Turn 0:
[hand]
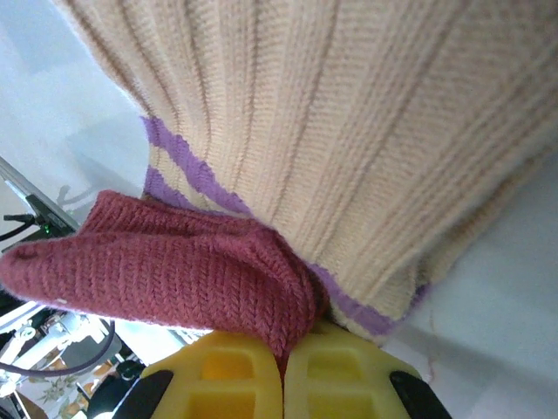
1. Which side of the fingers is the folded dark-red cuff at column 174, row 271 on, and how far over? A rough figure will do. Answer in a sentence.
The left-right offset of the folded dark-red cuff at column 174, row 271 with respect to the end effector is 23 millimetres to the left.
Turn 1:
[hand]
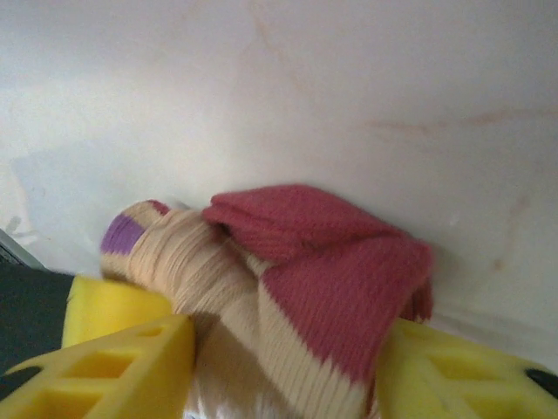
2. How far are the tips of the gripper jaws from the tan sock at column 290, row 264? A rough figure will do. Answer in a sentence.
From the end effector fingertips to the tan sock at column 290, row 264 it is 21 millimetres.
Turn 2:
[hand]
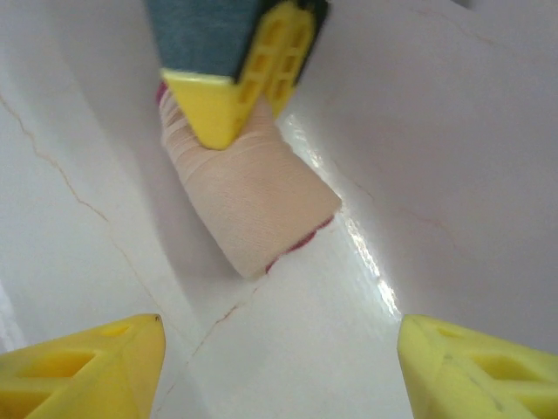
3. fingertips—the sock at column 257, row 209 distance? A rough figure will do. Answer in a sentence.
The sock at column 257, row 209 sits 58 millimetres from the gripper's fingertips.
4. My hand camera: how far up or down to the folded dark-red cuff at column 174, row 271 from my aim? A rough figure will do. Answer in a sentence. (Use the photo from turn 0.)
In end-effector coordinates, the vertical delta from the gripper's pointing axis to the folded dark-red cuff at column 174, row 271 is 27 millimetres up.
